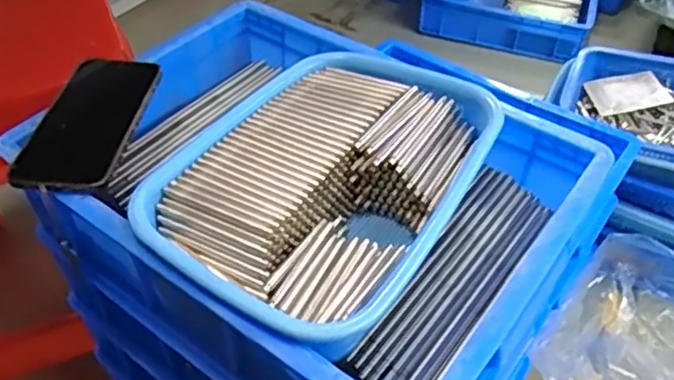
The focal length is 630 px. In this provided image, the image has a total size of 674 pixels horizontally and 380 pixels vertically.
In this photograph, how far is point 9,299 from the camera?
3.656 feet

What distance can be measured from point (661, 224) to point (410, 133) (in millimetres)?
586

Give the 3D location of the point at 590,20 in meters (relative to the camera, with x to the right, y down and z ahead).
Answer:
(0.586, -0.392, 1.467)

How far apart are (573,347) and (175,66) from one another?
0.645 m

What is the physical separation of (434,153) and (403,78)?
0.093 metres

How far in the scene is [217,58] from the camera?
664mm

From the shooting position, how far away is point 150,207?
46.1 cm

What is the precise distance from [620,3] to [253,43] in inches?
50.55

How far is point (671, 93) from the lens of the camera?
3.281ft

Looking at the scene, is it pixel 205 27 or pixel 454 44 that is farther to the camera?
pixel 454 44

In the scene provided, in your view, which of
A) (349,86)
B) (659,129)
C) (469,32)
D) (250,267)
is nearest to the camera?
(250,267)

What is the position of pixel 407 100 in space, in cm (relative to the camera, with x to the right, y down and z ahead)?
(6.2, -7.9, 55.8)

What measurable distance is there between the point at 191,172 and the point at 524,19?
4.001ft

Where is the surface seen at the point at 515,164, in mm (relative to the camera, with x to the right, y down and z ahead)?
(157, -22, 561)

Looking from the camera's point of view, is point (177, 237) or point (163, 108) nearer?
point (177, 237)

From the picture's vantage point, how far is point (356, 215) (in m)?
0.543

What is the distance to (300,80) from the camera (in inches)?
23.21

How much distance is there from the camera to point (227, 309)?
0.399 meters

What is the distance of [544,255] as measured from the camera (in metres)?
0.439

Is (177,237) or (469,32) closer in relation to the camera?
(177,237)

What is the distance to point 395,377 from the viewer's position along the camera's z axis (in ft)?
1.431

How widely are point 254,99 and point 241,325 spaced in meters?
0.228

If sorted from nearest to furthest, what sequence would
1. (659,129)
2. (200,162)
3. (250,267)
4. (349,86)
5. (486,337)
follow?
(486,337) → (250,267) → (200,162) → (349,86) → (659,129)
